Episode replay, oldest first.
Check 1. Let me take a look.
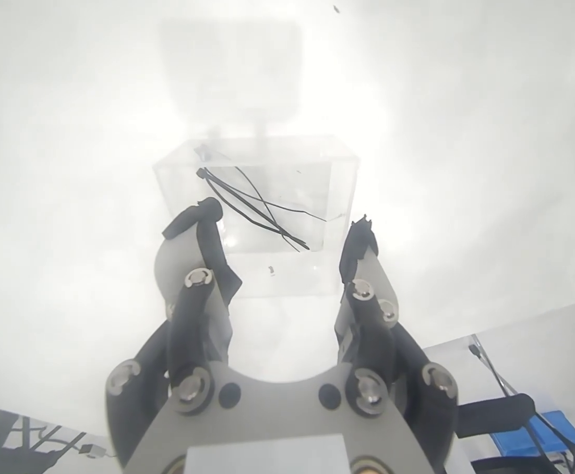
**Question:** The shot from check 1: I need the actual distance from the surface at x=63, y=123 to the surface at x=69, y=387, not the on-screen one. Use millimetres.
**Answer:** 346 mm.

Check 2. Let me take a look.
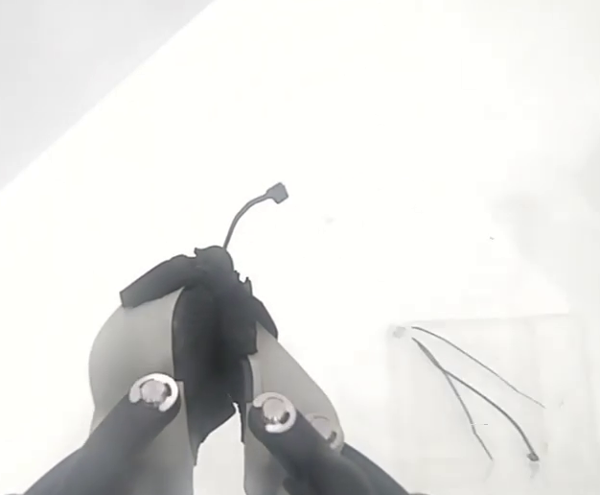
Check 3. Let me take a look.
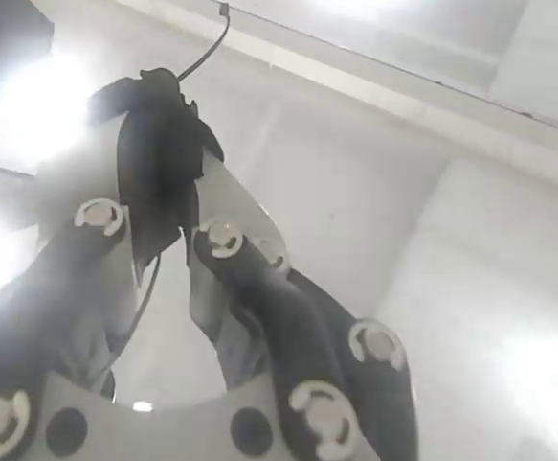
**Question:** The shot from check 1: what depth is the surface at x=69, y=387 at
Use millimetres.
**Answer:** 299 mm.

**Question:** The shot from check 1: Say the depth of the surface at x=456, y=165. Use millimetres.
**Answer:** 155 mm.

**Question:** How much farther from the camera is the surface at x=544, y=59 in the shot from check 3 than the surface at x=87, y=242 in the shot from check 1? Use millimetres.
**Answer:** 4961 mm.

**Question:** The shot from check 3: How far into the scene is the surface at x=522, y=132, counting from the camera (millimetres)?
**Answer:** 5032 mm.

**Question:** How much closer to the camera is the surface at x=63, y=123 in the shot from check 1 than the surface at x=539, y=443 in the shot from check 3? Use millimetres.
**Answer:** 6602 mm.

